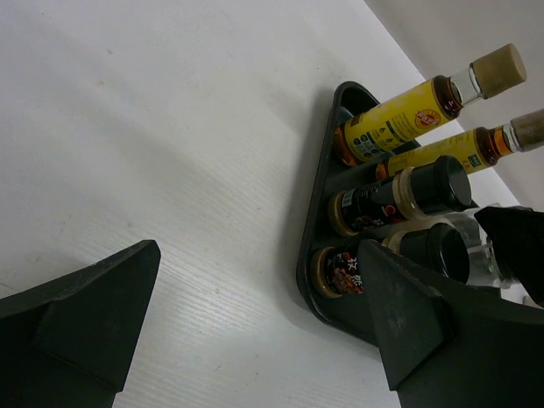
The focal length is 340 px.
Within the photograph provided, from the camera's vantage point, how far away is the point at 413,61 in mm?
524

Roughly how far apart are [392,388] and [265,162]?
19.1 cm

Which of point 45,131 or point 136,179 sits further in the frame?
point 136,179

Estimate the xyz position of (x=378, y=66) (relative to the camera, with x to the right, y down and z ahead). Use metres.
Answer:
(0.137, -0.176, 0.441)

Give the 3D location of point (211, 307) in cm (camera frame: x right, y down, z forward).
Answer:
(-3.7, 6.4, 21.0)

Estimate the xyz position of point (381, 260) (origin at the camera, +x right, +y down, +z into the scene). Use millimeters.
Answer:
(39, 20, 121)

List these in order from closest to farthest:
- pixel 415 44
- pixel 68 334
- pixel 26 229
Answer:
pixel 68 334
pixel 26 229
pixel 415 44

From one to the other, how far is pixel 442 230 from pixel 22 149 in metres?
0.23

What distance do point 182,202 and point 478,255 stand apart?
229 mm

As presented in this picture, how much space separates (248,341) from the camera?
0.22 meters

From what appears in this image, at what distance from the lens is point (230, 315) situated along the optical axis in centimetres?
21.7

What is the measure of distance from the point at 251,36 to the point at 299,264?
0.20 meters

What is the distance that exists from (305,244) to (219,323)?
0.08 meters

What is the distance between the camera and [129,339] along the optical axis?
120 millimetres

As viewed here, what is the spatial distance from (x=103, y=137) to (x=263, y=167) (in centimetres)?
11.6

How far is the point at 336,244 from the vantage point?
0.30 meters

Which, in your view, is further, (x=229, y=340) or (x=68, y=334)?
(x=229, y=340)

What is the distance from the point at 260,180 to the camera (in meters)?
0.26

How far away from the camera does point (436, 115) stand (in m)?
0.26

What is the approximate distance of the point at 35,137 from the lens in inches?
6.80

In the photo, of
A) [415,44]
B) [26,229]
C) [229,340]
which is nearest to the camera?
[26,229]

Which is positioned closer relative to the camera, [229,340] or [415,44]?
[229,340]

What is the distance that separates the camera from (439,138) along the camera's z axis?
0.51m
